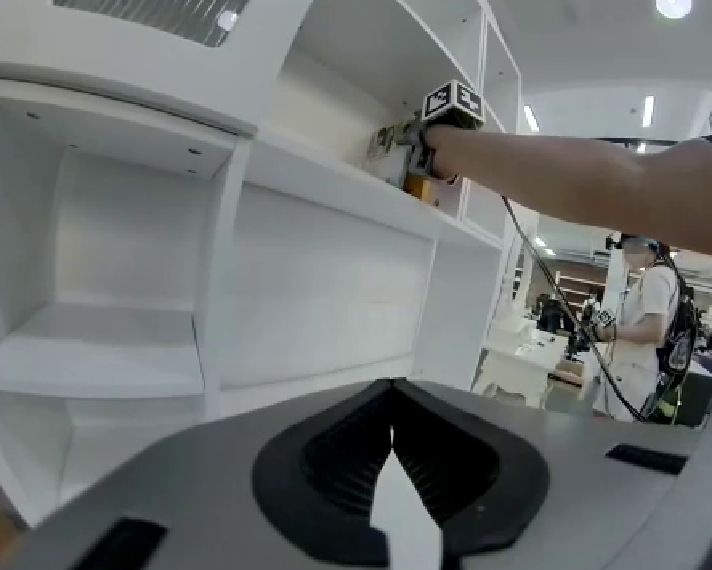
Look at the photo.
The estimated depth of the point at (178,326) from the camera is 33.7 cm.
In the comparison between the point at (355,365) and the point at (223,381), the closer to the camera is the point at (223,381).
Looking through the camera, the point at (351,159) is about 54.9 cm away.
Of the point at (337,288) and the point at (212,159), the one sitting further away is the point at (337,288).
The estimated depth of the point at (526,285) from the camera is 180.9 cm.
A straight line from the point at (355,365) to the point at (351,159) would be 57.0 cm long.
